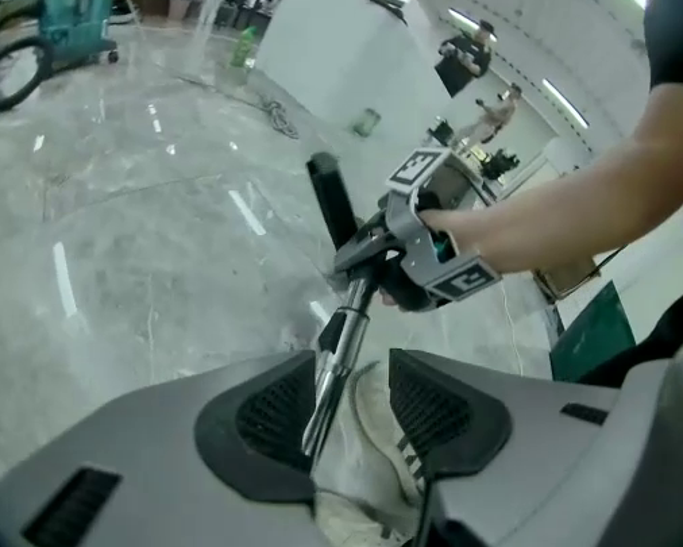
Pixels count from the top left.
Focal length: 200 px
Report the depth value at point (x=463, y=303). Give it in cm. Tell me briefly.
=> Point (x=463, y=303) appears at a camera distance of 63 centimeters.
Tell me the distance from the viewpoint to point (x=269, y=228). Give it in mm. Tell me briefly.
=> In camera coordinates, point (x=269, y=228) has a depth of 380 millimeters.
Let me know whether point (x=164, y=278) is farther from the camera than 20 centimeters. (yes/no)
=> yes
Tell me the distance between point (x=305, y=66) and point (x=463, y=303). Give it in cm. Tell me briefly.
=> The vector from point (x=305, y=66) to point (x=463, y=303) has a length of 122 centimeters.
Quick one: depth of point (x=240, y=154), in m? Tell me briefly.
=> The distance from the camera to point (x=240, y=154) is 0.43 meters.
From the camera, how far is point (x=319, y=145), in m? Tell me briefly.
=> Point (x=319, y=145) sits 0.65 meters from the camera.
